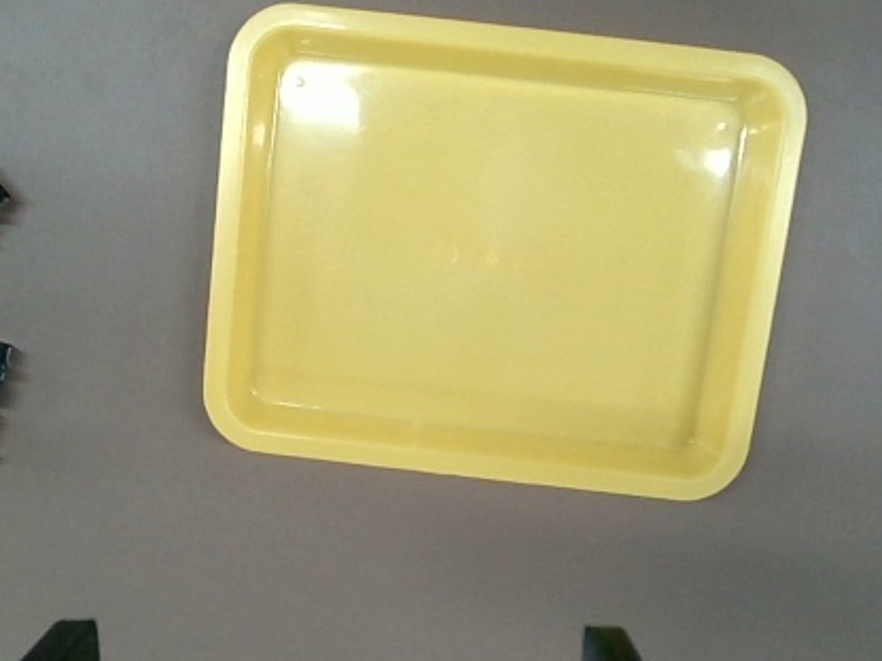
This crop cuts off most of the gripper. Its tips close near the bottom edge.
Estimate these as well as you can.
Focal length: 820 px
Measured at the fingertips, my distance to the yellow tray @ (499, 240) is 37.2 centimetres.
